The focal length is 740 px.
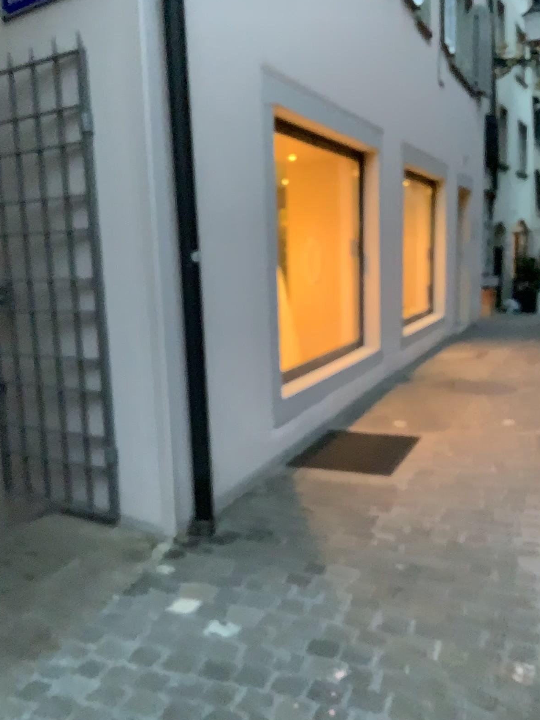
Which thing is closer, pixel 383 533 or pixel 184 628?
pixel 184 628

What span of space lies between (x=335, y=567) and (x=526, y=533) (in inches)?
35.3

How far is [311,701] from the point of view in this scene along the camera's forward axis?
206cm

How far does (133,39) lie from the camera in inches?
118

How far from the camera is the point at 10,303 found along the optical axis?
3.82 meters

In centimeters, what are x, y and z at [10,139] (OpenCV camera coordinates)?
(-127, -108, 361)

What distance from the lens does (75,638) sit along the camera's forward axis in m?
2.40

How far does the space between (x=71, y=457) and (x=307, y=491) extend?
47.6 inches

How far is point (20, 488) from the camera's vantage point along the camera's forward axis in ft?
12.9

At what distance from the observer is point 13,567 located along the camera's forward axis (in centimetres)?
299

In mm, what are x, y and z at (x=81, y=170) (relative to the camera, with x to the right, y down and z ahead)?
(-843, -850, 3306)

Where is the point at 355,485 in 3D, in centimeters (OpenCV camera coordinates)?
(45, 66, 389)

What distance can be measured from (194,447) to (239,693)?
135 centimetres

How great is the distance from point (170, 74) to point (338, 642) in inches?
90.1

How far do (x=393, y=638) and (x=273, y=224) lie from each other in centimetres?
248

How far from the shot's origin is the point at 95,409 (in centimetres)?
346

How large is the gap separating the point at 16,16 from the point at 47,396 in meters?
1.80

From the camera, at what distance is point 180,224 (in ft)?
10.3

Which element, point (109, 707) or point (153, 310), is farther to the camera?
point (153, 310)

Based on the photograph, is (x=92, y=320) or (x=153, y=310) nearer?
(x=153, y=310)

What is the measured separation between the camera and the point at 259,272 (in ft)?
13.2

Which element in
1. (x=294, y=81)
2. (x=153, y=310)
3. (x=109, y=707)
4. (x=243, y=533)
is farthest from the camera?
(x=294, y=81)

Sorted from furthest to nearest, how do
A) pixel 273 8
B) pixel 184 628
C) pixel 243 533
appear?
1. pixel 273 8
2. pixel 243 533
3. pixel 184 628
